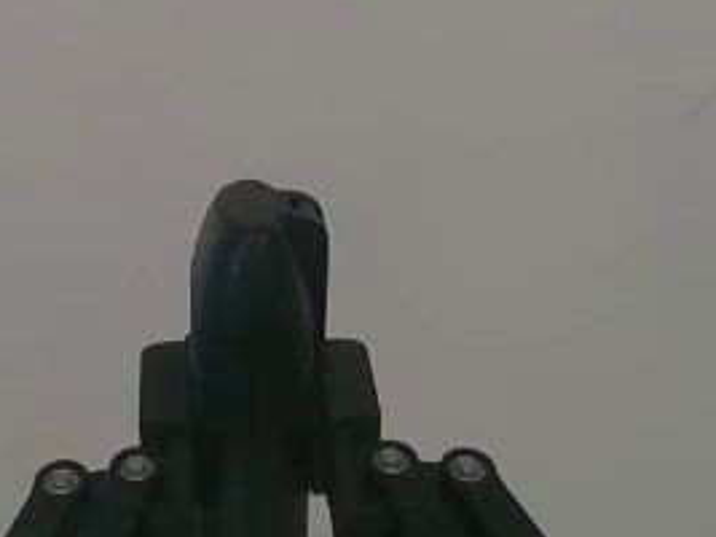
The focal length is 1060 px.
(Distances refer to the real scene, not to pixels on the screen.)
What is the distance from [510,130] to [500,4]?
0.193 feet

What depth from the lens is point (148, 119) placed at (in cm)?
55.5

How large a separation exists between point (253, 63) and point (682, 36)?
201mm

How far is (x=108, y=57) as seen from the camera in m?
0.552

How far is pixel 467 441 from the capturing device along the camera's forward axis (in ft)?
1.802

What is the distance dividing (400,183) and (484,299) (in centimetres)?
6.8

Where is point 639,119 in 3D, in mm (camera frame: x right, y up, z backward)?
(125, 68, -491)

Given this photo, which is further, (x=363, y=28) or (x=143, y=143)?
(x=143, y=143)

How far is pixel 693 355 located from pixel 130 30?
31.7 cm

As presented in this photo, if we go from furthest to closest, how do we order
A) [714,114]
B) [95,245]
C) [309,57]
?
[95,245], [309,57], [714,114]

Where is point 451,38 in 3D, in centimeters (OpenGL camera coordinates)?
(4.4, 10.8, -50.2)

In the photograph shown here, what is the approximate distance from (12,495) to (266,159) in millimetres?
277

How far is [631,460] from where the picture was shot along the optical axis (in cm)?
52.8

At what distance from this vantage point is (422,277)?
53.5 cm

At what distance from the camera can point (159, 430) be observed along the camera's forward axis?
0.156m

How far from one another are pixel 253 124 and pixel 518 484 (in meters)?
0.221

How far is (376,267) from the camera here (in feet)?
1.773

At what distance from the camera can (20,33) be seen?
562 millimetres

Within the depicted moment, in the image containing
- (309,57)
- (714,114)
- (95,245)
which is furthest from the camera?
(95,245)

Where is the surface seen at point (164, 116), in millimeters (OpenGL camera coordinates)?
(-103, 80, -552)

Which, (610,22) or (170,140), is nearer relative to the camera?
(610,22)

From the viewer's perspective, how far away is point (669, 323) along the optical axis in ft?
1.670

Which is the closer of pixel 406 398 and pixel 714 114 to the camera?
pixel 714 114
